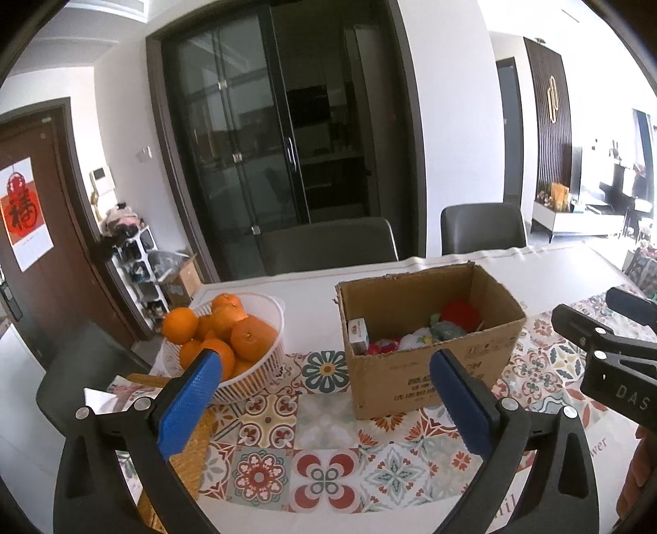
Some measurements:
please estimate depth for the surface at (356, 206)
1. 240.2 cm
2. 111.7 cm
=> 1.
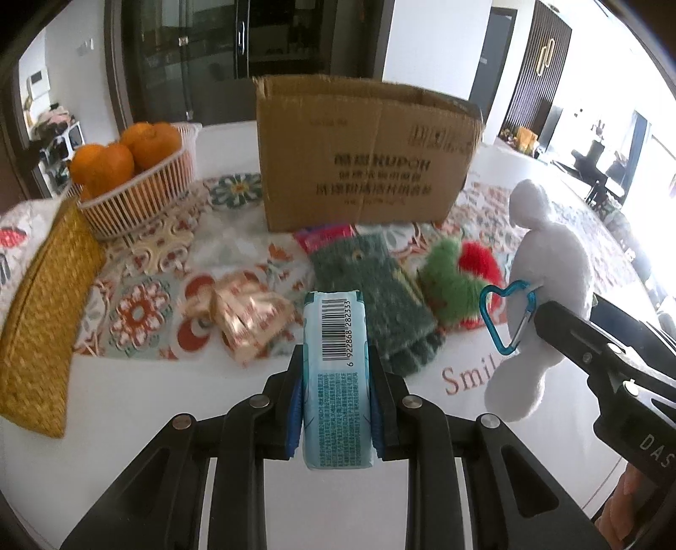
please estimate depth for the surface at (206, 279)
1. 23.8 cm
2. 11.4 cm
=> 1.
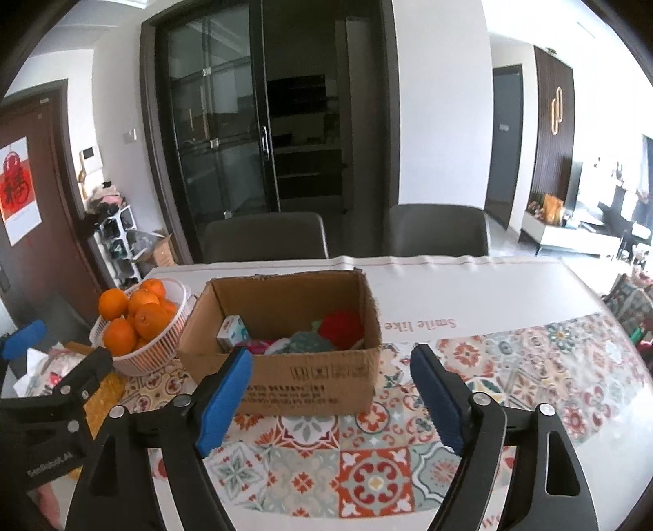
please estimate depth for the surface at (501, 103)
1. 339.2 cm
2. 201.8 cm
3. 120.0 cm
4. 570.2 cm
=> 2.
